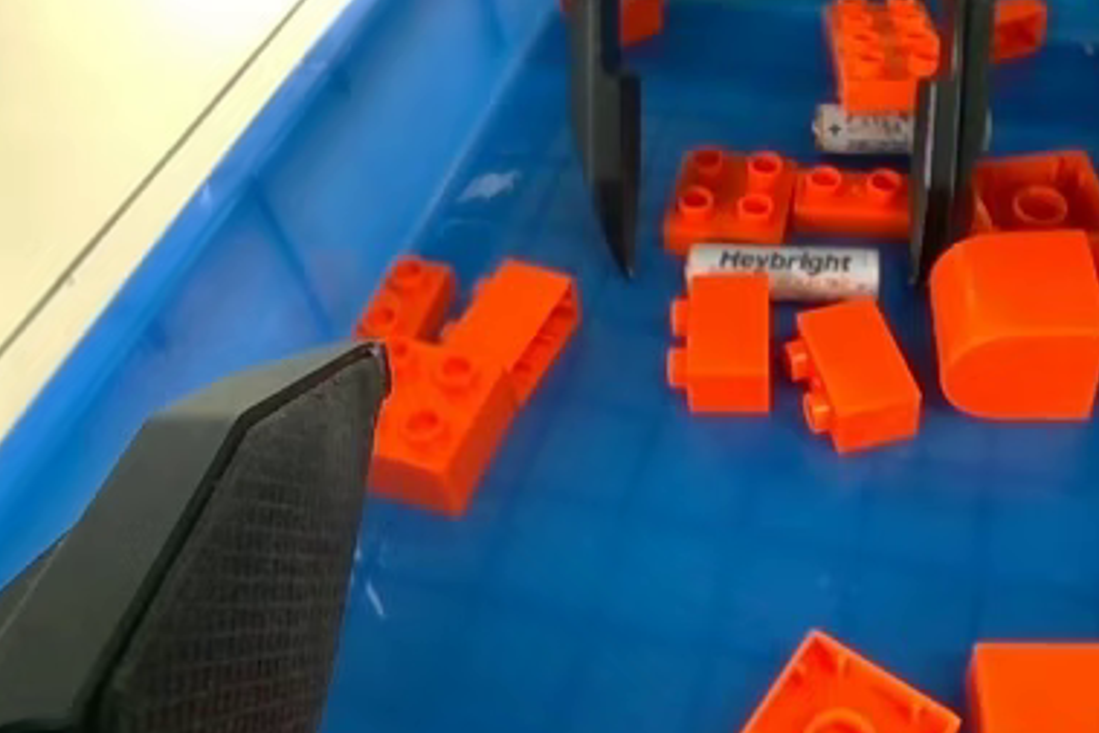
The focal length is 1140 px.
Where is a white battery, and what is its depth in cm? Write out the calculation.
Pixel: (801, 273)
Opposite edges: (688, 270), (879, 275)
Span in pixels = √((879 − 688)² + (275 − 270)²) = 191 px
Real span ≈ 4.3 cm
Depth = focal length × real span / span in pixels = 1140 × 4.3 / 191 = 25.7 cm
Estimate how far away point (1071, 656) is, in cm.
19.3
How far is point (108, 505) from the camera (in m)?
0.068
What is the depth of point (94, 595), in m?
0.062
